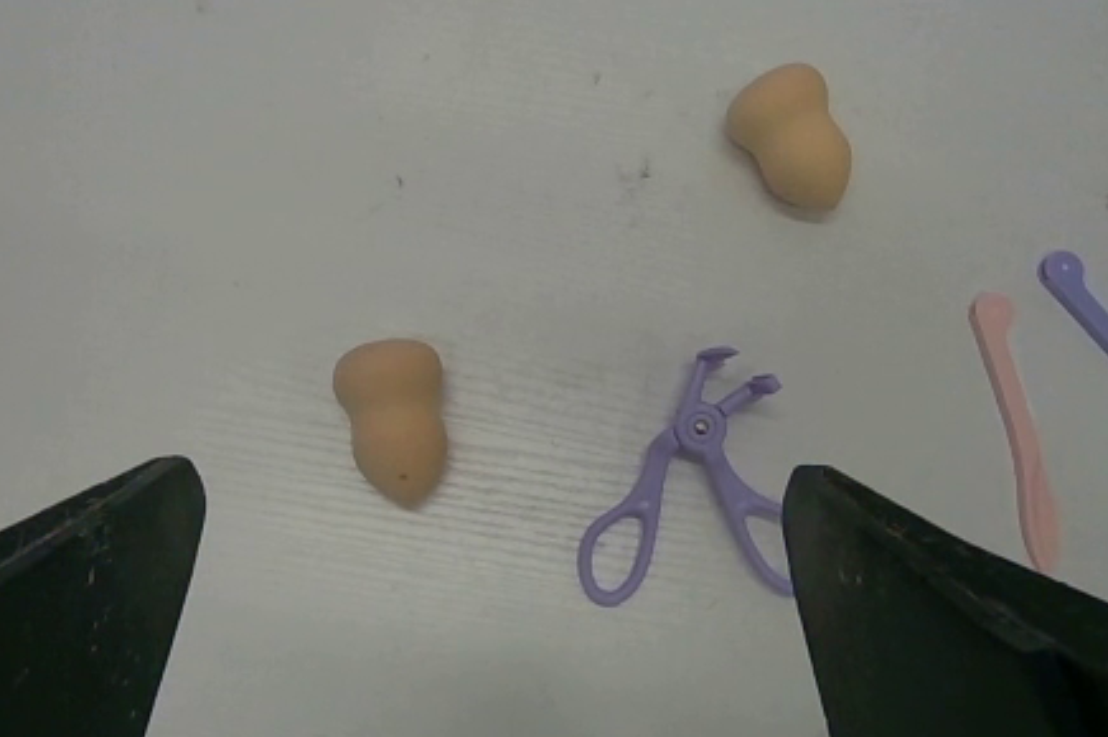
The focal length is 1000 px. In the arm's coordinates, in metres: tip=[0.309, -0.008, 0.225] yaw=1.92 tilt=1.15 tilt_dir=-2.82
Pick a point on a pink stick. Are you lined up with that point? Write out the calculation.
Pink stick: pixel (1015, 433)
Going straight down, the gripper lands at: (479, 575)
Error right in the image: about 0.199 m
Error up in the image: about 0.052 m
Image right, in the arm's axes = (cos(yaw), sin(yaw)) = (cos(1.92), sin(1.92)) = (-0.342, 0.940)
Image up, in the arm's axes = (-sin(yaw), cos(yaw)) = (-0.940, -0.342)
Move = error right * image right + error up * image up = 0.199 * (-0.342, 0.940) + 0.052 * (-0.940, -0.342) = (-0.117, 0.169) m
New position = tip + move = (0.309, -0.008) + (-0.117, 0.169) = (0.192, 0.161) m
Distance to move = sqrt((-0.117)^2 + 0.169^2) = 0.206 m
Lined up (within 0.02 m)? 0.206 >= 0.02, so no
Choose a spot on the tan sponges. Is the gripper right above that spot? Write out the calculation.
Tan sponges: pixel (392, 415)
Going straight down, the gripper lands at: (479, 575)
Error right in the image: about -0.031 m
Error up in the image: about 0.051 m
Image right, in the arm's axes = (cos(yaw), sin(yaw)) = (cos(1.92), sin(1.92)) = (-0.342, 0.940)
Image up, in the arm's axes = (-sin(yaw), cos(yaw)) = (-0.940, -0.342)
Move = error right * image right + error up * image up = -0.031 * (-0.342, 0.940) + 0.051 * (-0.940, -0.342) = (-0.037, -0.047) m
New position = tip + move = (0.309, -0.008) + (-0.037, -0.047) = (0.272, -0.055) m
Distance to move = sqrt((-0.037)^2 + (-0.047)^2) = 0.060 m
Lined up (within 0.02 m)? 0.060 >= 0.02, so no
